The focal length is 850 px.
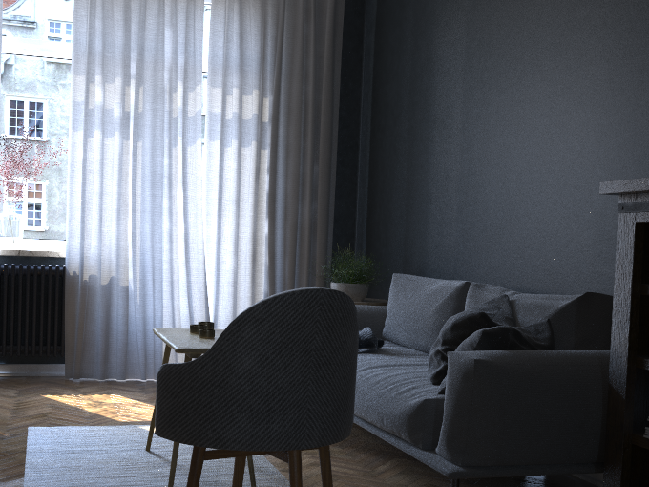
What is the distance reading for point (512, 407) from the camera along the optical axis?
2.73 metres

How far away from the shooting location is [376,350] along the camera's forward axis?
420 cm

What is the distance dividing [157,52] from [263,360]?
3768mm

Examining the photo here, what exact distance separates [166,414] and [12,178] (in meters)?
3.58

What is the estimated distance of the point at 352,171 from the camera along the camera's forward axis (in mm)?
6233

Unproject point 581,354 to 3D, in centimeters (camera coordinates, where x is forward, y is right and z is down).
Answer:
(293, 88, 38)

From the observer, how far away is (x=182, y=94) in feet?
18.6

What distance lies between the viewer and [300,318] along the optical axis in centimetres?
229

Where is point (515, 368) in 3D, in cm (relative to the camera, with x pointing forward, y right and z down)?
(276, 62, 40)

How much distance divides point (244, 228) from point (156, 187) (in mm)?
662

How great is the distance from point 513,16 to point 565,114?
0.73 m

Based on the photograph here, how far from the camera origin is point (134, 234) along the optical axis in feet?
18.1

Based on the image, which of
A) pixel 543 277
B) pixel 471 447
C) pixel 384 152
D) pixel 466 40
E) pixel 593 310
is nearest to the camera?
pixel 471 447

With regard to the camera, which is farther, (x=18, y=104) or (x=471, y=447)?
(x=18, y=104)

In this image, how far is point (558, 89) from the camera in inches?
154

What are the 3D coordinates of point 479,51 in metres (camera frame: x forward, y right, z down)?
(4.62, 0.82, -1.02)

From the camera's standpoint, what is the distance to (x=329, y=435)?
2409 millimetres

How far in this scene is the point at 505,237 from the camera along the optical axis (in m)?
4.27

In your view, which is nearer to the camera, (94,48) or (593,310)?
(593,310)

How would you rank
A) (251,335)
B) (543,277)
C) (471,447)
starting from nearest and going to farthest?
(251,335)
(471,447)
(543,277)

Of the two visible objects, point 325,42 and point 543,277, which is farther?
point 325,42

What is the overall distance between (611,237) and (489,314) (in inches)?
23.5

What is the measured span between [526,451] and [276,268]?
325cm
